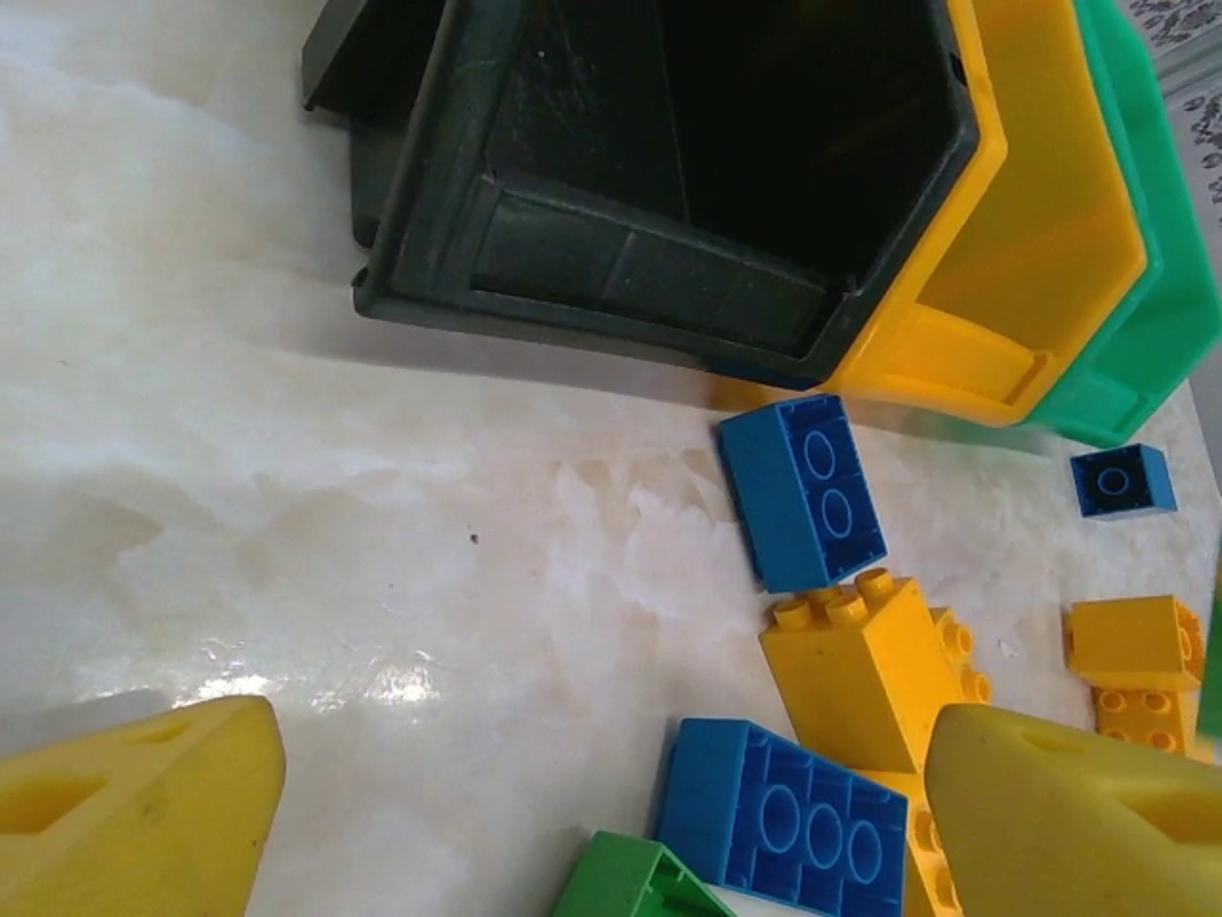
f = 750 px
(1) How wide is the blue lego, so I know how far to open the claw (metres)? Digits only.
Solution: 0.038
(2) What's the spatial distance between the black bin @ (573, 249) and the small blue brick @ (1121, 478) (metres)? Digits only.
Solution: 0.356
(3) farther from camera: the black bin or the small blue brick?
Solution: small blue brick
